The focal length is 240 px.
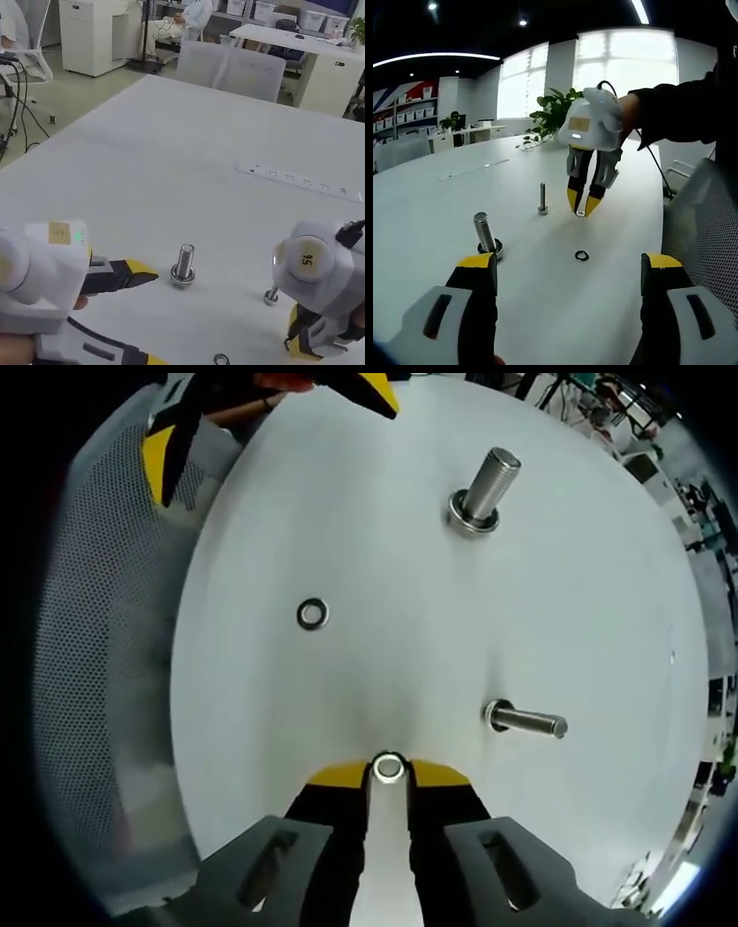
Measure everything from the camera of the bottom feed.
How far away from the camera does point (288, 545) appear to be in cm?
14.2

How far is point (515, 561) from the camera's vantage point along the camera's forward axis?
0.146 meters

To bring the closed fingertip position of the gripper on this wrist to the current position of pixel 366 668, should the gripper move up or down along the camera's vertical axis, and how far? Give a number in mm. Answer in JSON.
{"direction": "up", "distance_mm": 55}

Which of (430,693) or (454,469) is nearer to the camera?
(430,693)

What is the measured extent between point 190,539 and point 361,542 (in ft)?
0.494

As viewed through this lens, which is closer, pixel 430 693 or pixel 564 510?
pixel 430 693

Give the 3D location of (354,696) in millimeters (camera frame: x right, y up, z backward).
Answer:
(-12, -23, -133)

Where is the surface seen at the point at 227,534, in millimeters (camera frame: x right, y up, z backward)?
(-113, 92, -143)

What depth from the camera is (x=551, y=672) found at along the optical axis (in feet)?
0.454

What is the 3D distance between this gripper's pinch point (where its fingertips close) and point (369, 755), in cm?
1.1

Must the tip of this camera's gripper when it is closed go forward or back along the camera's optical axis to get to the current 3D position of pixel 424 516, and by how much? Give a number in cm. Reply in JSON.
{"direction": "forward", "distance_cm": 2.2}

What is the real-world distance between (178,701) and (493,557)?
0.243m

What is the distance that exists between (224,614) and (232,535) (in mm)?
64

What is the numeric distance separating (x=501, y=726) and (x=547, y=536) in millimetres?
160

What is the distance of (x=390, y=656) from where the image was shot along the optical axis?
0.136m

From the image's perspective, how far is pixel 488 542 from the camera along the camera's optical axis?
0.147 meters

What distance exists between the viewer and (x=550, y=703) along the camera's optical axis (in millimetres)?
136

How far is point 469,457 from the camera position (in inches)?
6.23

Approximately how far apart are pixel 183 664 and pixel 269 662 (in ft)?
0.239

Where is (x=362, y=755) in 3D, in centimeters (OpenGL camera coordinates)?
(-0.8, -5.6, -13.0)

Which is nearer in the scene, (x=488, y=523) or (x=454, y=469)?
(x=488, y=523)

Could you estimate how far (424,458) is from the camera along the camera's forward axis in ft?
0.509

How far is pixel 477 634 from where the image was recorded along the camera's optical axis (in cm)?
13.9

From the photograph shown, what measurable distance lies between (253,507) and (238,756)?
17.9cm

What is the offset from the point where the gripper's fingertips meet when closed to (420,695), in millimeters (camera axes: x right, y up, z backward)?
(20, 39, -9)
